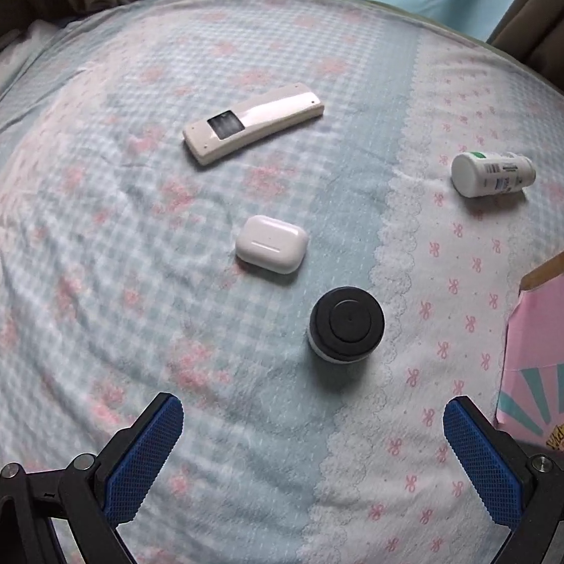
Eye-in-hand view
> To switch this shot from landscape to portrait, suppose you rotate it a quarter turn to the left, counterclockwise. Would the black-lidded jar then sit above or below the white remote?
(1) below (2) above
(2) above
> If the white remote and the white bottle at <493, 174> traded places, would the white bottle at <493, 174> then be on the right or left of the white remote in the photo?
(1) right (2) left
(2) left
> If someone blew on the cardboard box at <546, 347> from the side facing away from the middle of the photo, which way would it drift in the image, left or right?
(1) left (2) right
(1) left
